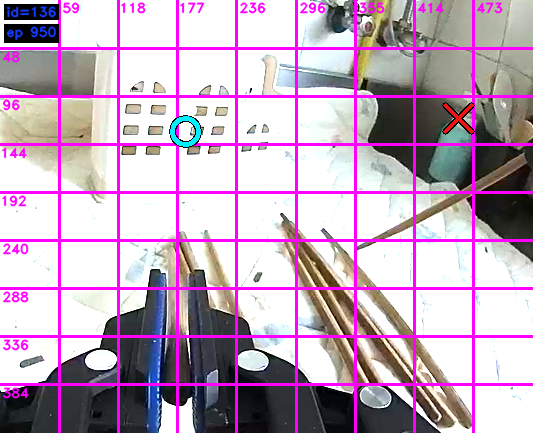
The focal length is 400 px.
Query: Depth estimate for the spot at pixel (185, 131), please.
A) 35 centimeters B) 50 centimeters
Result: A
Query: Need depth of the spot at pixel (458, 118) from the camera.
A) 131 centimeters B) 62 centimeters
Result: B
